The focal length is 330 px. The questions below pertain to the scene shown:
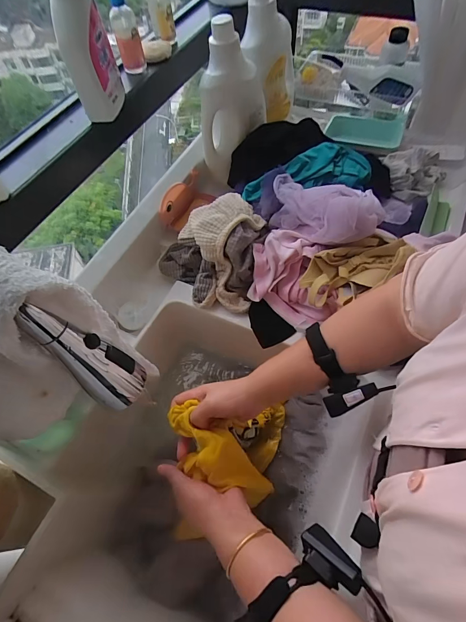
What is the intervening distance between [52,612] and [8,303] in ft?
1.511

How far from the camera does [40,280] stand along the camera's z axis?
0.216 meters

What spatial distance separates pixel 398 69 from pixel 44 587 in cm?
115.8

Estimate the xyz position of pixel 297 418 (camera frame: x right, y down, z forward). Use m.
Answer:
(0.127, 0.210, 0.629)

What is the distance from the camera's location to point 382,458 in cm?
37.8

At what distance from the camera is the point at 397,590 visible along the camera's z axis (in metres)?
0.224

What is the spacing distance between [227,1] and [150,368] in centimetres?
80.9

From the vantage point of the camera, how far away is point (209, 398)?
465 millimetres

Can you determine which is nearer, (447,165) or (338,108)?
(447,165)

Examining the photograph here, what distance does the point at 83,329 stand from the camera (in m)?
0.268

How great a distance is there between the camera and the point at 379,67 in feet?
2.583

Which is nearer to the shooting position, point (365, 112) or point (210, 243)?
point (210, 243)

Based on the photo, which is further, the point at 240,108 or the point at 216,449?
the point at 240,108

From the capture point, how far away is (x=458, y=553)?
0.181 m

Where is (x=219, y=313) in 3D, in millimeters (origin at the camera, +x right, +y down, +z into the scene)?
(-25, 5, 618)

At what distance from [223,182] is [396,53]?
19.08 inches

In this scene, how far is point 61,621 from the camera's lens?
404mm

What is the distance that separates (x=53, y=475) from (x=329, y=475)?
461 millimetres

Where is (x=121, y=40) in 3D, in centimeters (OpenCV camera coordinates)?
(-19.1, -46.2, 58.5)

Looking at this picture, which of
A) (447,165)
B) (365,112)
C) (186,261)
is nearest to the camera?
(186,261)

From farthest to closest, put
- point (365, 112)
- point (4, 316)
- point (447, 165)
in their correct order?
point (365, 112) → point (447, 165) → point (4, 316)

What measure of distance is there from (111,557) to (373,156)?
0.926 metres

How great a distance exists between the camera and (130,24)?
1.902ft
